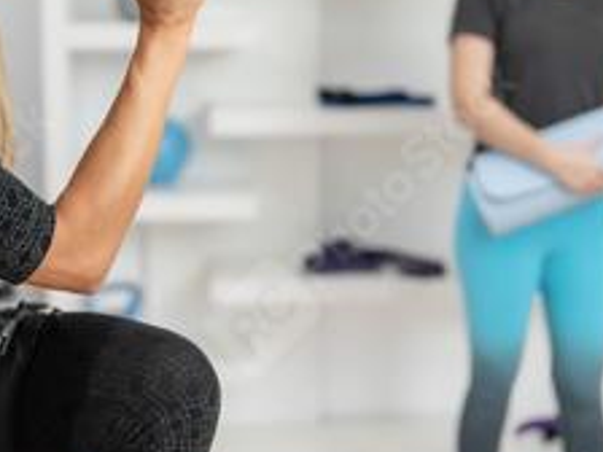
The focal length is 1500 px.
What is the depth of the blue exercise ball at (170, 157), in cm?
318.0
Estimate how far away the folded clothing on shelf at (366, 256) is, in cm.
323.8
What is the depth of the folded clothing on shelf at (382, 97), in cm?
315.2
